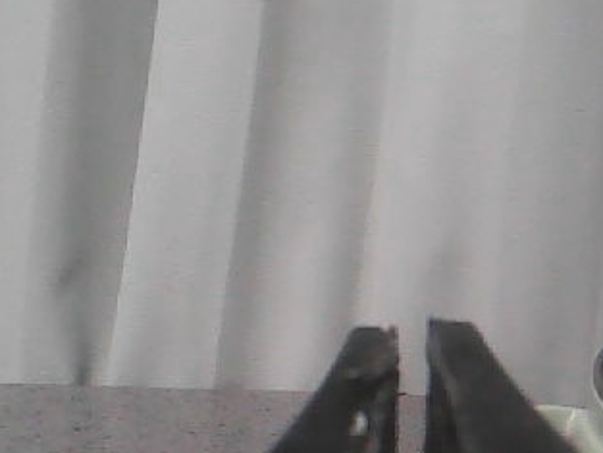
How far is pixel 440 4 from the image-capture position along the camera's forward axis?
67.6 centimetres

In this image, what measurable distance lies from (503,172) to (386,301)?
0.135 m

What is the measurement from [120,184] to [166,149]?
49 millimetres

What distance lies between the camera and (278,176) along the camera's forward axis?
0.713 metres

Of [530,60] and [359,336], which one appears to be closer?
[359,336]

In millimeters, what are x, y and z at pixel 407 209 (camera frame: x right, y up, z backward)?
(80, 13, -711)

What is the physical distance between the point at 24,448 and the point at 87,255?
0.157 m

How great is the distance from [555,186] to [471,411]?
2.041ft

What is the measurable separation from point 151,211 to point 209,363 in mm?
123

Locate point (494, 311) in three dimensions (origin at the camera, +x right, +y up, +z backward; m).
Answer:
(0.146, -0.065, -0.714)

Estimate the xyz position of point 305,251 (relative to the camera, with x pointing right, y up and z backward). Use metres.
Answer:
(0.003, -0.019, -0.727)

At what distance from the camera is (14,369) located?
28.74 inches

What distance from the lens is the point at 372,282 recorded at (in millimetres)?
735

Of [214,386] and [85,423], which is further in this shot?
[214,386]

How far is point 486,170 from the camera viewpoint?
69.0cm

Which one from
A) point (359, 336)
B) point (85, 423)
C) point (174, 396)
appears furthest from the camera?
point (174, 396)

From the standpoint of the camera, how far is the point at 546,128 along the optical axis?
0.675 metres

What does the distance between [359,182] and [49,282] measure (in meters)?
0.234

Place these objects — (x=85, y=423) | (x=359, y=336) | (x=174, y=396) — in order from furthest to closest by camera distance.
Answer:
(x=174, y=396), (x=85, y=423), (x=359, y=336)

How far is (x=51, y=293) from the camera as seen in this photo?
0.715 meters

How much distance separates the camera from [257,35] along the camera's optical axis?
67.3 centimetres

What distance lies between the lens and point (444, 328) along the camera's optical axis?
0.382ft
